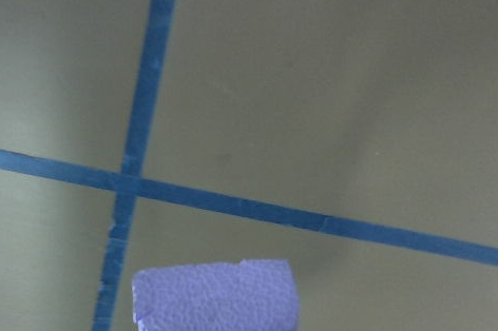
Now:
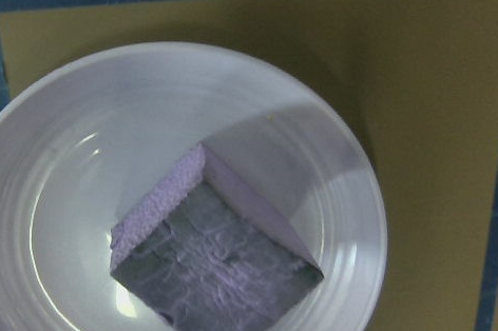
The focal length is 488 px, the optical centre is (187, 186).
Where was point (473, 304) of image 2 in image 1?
[142, 35]
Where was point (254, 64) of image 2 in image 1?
out of view
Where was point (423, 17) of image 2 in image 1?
out of view
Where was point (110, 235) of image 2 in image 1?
out of view
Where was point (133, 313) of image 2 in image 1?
out of view
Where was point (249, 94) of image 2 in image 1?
out of view
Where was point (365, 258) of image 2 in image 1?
out of view
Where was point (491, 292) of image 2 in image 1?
[166, 24]
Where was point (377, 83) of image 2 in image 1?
out of view
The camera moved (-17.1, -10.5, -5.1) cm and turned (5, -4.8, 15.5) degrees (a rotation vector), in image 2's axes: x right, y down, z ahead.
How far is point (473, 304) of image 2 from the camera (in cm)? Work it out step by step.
Match in image 1: (142, 35)
Lens distortion: small
With the camera's turn undone = (142, 35) rotated by (-5, 4.8, -15.5) degrees = (151, 92)
Parallax in x = 151 - 473 = -322 px
Pixels from centre = 151 - 187 = -36 px
Depth = (focal length * move right - pixels from centre * move ahead) / parallax = (488 * (-17.1) - (-36) * (-5.1)) / (-322) = (-8344.8 - 183.6) / (-322) = -8528.4 / (-322) = 26.5 cm
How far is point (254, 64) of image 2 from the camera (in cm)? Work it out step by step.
Match in image 1: out of view, so can't triangulate
Depth by eye: about 19.5 cm
